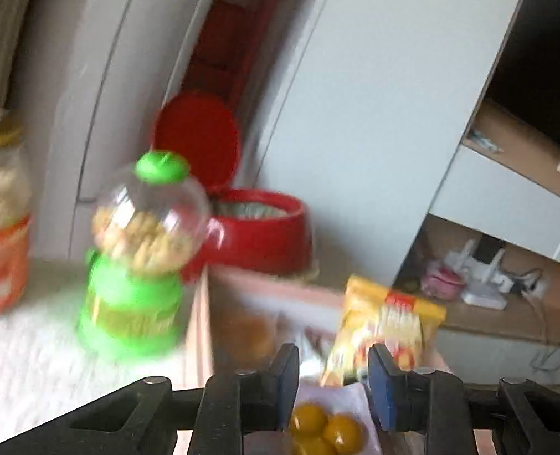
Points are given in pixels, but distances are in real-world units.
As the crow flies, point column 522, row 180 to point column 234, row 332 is 1.016 m.
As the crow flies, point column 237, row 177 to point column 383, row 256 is 0.409 m.
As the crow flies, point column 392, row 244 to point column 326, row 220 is 0.192 m.
